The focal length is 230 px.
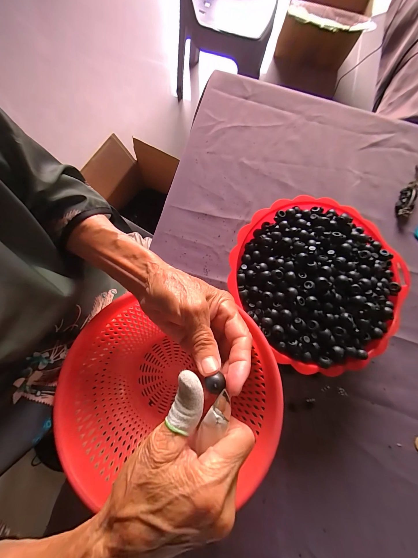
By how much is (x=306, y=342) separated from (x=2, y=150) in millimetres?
404

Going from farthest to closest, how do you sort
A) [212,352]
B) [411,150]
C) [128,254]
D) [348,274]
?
[411,150] > [348,274] > [128,254] > [212,352]

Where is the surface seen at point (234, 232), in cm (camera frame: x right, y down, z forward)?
(4.4, -8.8, 41.0)

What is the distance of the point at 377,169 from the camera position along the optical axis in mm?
446

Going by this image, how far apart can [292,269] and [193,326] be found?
0.19m

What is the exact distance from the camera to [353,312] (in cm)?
32.3

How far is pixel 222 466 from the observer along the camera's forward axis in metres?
0.16

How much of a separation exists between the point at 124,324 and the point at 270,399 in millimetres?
218

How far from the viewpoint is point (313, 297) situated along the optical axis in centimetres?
31.9

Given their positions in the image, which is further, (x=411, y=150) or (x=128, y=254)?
(x=411, y=150)

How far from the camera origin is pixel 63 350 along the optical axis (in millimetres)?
292

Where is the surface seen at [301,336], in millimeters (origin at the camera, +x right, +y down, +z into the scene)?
(121, 72, 321)

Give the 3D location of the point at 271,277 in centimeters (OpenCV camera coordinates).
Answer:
(8.6, -0.5, 32.7)

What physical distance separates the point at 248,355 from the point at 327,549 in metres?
0.38

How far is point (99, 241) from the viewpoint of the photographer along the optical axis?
0.805 feet

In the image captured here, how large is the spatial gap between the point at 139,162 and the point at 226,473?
79.0 centimetres

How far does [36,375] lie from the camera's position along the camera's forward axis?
0.865 ft

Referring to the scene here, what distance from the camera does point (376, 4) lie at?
923 millimetres

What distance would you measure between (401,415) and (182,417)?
40.8 centimetres

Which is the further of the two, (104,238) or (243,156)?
(243,156)

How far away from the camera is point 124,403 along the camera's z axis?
1.163 feet

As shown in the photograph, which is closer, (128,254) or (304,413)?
(128,254)

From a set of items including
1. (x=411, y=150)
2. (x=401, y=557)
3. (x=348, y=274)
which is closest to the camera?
(x=348, y=274)
